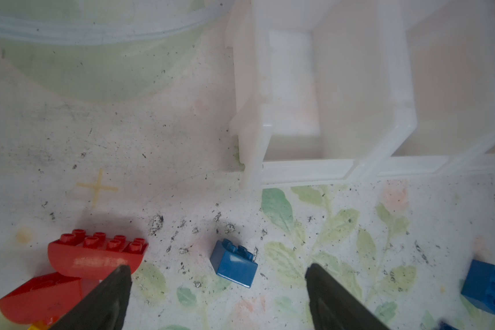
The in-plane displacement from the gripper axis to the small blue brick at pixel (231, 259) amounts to 9 mm to the right and 46 mm down.
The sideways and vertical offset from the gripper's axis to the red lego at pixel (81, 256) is 99 mm to the left and 28 mm down.
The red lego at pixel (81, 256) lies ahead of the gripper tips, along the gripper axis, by 35 mm.
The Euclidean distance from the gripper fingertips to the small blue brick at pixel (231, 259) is 66 mm.
